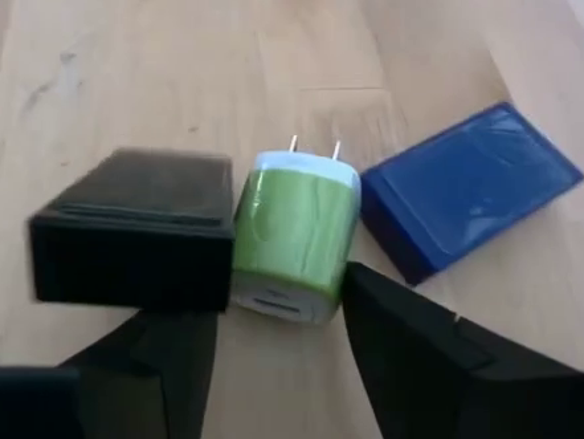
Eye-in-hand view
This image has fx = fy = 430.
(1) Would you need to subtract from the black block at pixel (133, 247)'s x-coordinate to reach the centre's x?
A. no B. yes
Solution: A
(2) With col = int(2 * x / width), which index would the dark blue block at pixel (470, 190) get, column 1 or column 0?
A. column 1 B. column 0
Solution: A
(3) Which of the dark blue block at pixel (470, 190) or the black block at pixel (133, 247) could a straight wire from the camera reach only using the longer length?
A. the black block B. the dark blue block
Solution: B
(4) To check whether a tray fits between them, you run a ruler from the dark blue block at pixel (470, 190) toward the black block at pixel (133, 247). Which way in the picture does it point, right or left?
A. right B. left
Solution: B
